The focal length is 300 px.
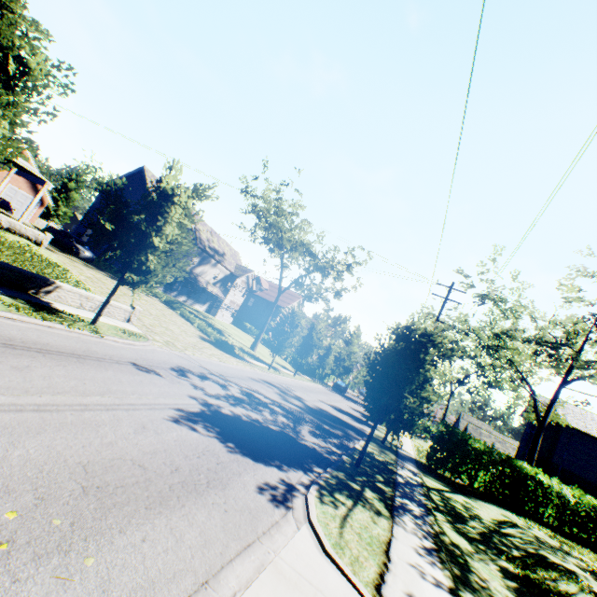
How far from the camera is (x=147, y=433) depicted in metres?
6.09

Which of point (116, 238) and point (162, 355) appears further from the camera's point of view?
point (162, 355)

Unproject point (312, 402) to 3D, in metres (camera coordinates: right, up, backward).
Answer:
(1.07, -7.68, -22.05)

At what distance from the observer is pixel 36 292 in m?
11.6

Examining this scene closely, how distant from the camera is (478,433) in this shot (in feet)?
179

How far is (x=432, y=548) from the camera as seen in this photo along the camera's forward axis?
7504 mm

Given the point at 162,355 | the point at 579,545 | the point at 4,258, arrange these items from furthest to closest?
1. the point at 579,545
2. the point at 4,258
3. the point at 162,355

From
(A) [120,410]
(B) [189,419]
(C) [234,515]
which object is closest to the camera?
(C) [234,515]

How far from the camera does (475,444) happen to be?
1938 cm

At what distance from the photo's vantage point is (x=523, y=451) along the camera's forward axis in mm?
29453

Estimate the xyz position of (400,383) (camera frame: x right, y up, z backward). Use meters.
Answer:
(3.53, -2.95, -10.32)

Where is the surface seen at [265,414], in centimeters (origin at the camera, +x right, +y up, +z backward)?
(-134, -471, -1212)

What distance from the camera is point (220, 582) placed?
3617 millimetres

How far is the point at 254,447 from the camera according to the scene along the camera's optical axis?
827cm

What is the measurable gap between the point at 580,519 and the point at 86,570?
2453cm

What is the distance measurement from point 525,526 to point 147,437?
59.4ft

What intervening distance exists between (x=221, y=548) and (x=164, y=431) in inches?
121

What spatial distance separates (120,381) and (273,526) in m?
5.43

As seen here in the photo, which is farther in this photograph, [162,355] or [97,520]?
[162,355]

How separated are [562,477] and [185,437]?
107 feet

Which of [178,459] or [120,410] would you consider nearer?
[178,459]

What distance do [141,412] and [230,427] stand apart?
111 inches

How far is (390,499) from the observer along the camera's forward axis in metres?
9.51
